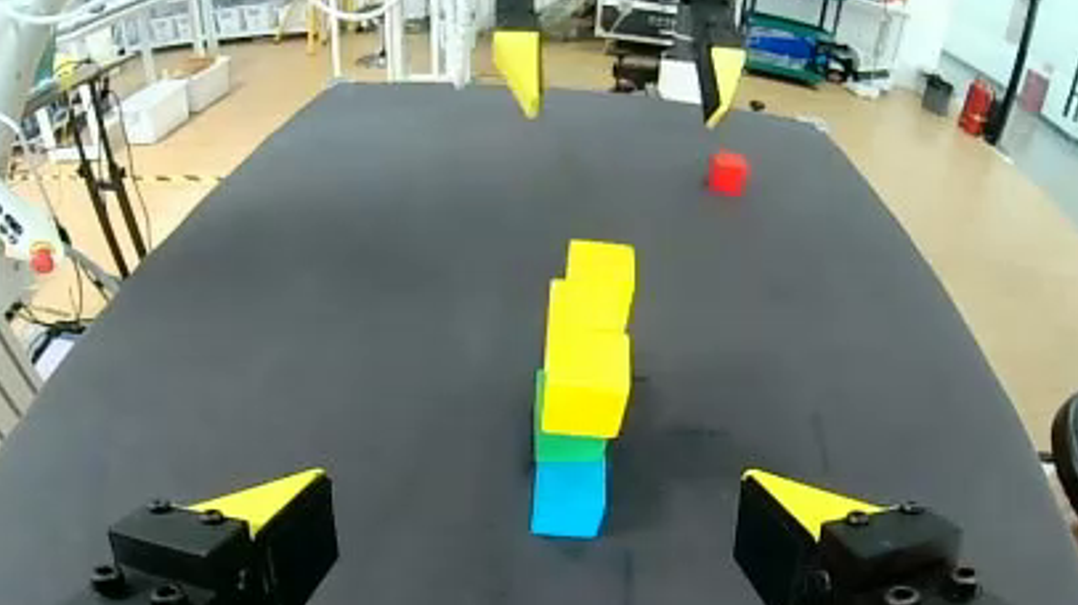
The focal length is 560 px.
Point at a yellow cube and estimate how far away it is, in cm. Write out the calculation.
Location: (588, 362)
Edge pixels: (582, 436), (591, 331)
Size in pixels = sqrt((591 - 582)^2 + (436 - 331)^2) = 105 px
Real size ≈ 4.1 cm
Distance = focal length * real size / size in pixels = 560 * 4.1 / 105 = 21.9 cm
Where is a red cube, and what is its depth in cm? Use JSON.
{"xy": [731, 168], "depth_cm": 49.3}
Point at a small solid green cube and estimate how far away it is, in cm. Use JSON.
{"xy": [548, 447], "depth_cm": 23.3}
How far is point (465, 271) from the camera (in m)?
0.391
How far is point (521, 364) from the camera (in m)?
0.324
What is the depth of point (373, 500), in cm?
24.4
